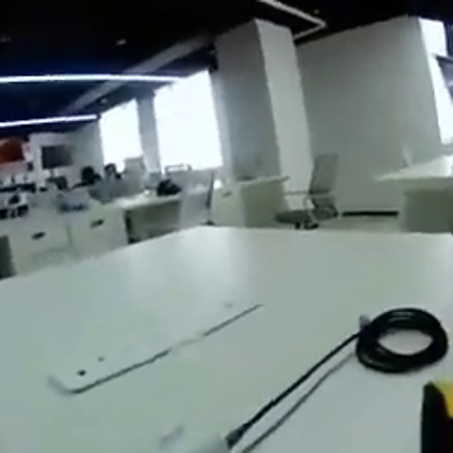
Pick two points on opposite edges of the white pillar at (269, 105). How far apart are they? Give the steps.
True span ≈ 105.0 cm
Endpoints: (218, 113), (303, 101)
Span in pixels = √((303 − 218)² + (113 − 101)²) = 86 px
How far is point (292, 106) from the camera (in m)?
4.429
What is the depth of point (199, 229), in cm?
120.4
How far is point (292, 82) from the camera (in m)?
4.468
